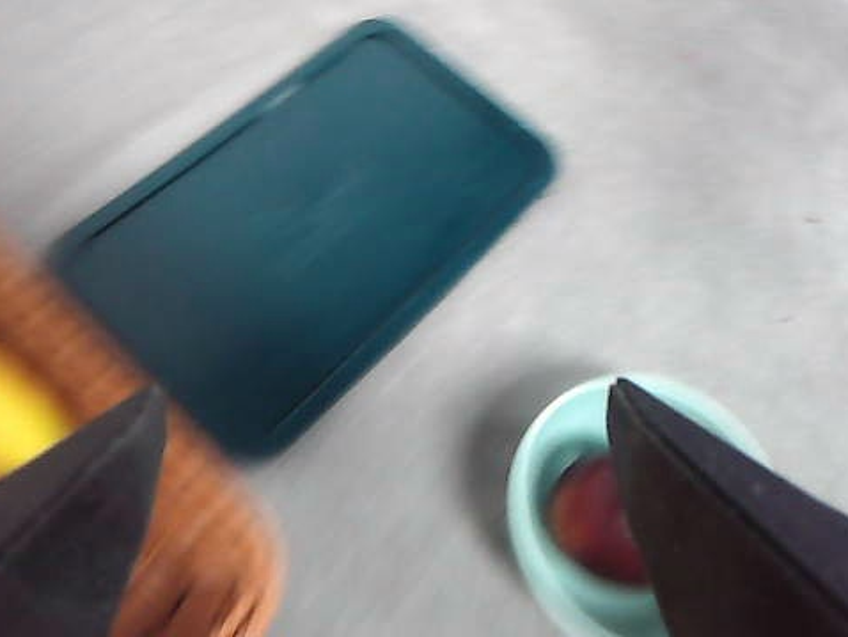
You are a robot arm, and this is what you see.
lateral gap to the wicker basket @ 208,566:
left by 3.0 in
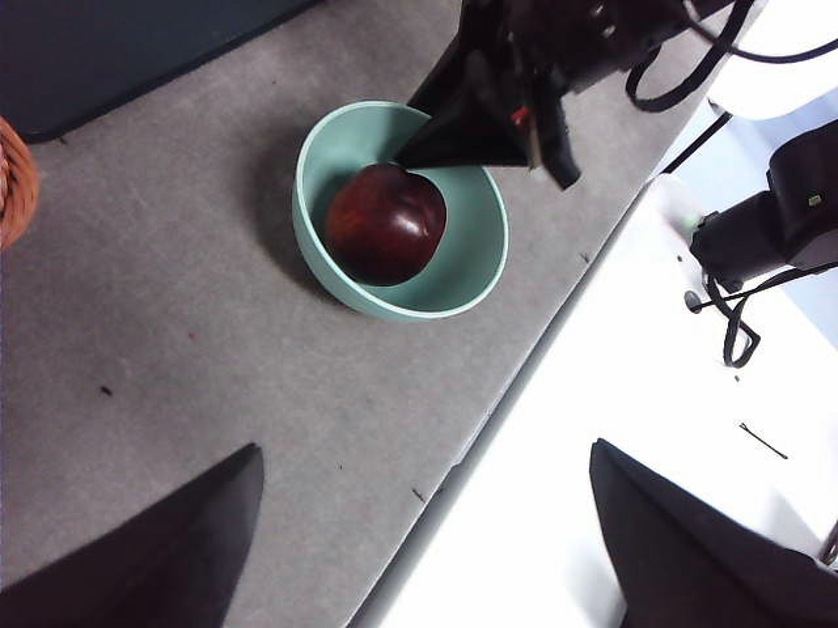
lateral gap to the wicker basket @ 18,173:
left by 5.8 in
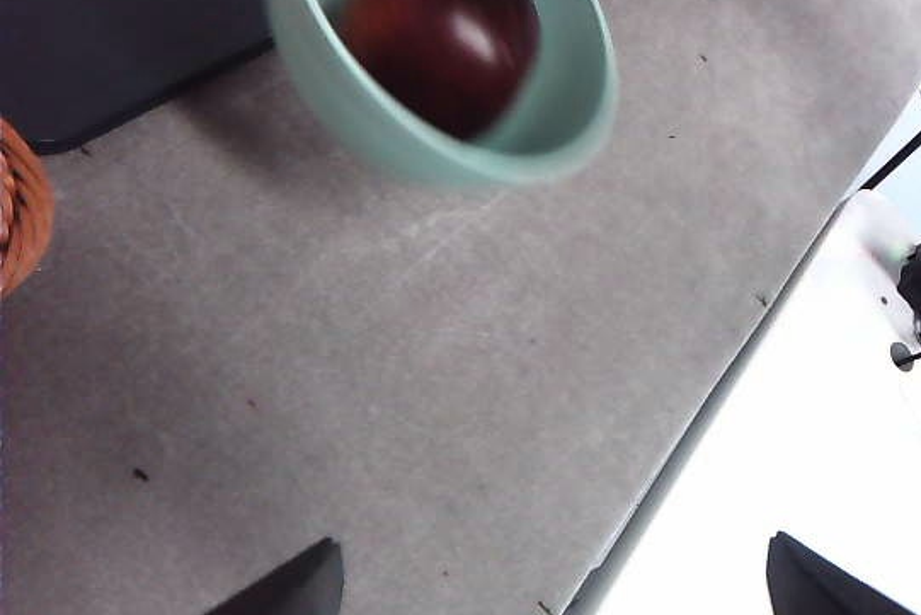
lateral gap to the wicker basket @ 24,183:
left by 5.8 in
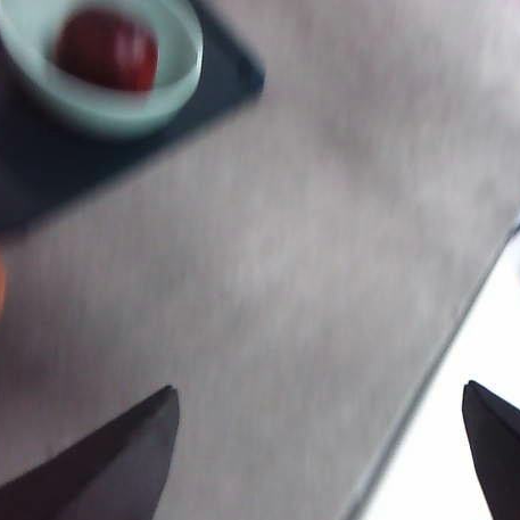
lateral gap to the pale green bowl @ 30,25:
left by 7.5 in
